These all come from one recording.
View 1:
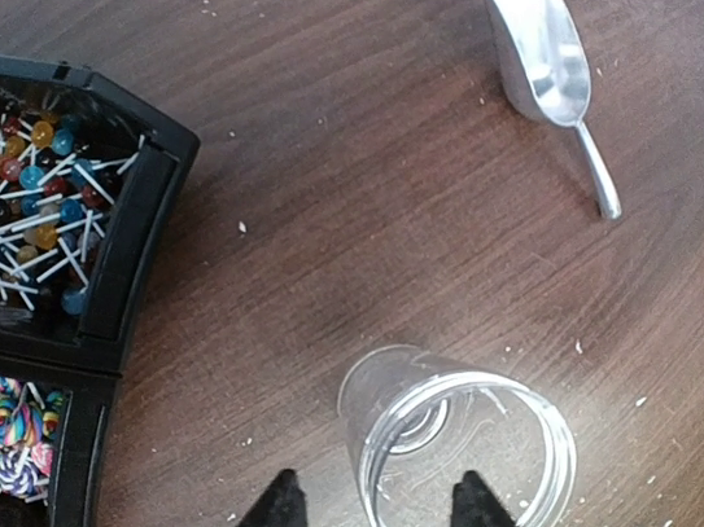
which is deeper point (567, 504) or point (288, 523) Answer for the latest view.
point (567, 504)
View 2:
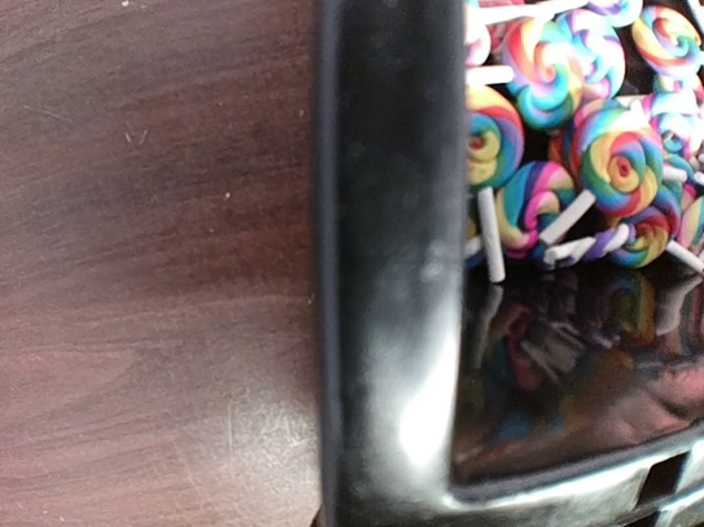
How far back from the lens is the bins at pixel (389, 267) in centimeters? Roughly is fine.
3
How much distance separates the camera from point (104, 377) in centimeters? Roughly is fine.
15
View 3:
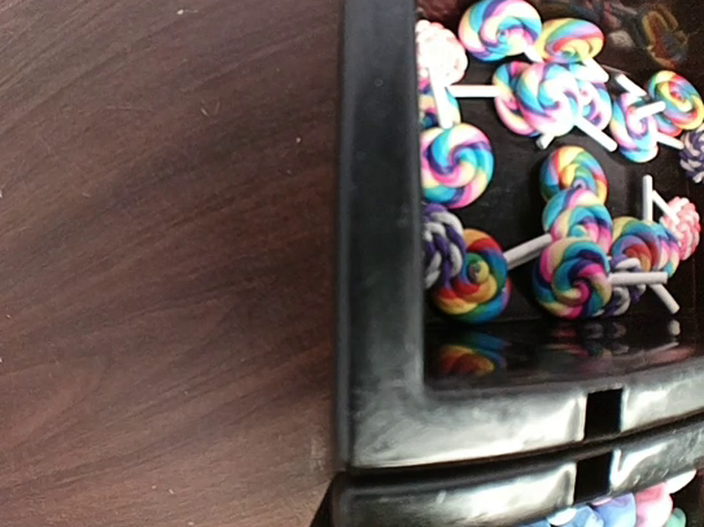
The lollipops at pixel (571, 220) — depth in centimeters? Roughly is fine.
12
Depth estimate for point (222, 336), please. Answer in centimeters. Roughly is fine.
18
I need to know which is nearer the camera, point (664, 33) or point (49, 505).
point (664, 33)
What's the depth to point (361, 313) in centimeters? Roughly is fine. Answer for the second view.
3
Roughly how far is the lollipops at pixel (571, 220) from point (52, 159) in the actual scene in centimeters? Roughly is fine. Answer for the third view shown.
22
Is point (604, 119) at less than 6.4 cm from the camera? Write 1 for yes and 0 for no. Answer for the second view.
0
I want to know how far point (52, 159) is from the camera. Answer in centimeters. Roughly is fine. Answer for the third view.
18
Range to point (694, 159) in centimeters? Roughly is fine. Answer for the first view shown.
26
